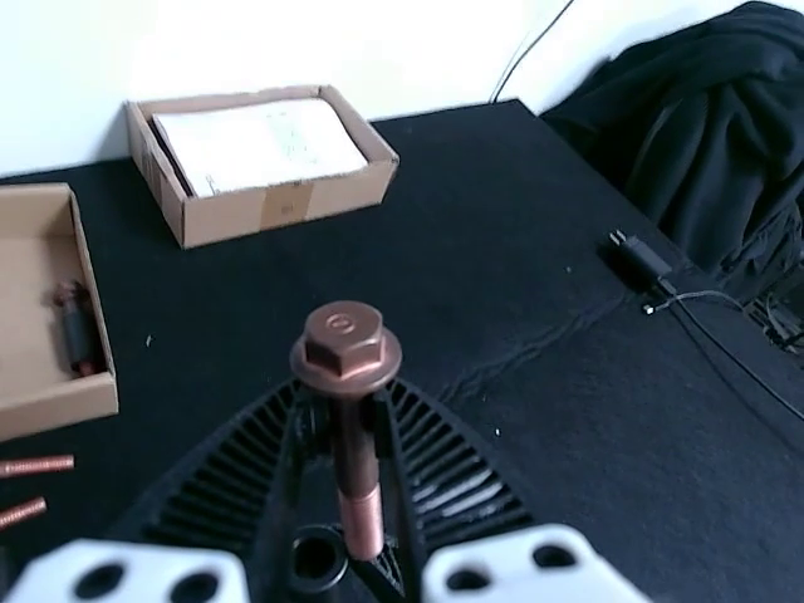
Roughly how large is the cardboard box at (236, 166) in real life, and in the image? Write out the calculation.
Actual size ≈ 19.6 cm
Endpoints: (145, 176), (394, 151)
Apparent size = sqrt((394 - 145)^2 + (176 - 151)^2) = 250 px
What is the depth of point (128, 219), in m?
0.420
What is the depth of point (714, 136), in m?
0.609
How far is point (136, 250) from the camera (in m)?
0.405
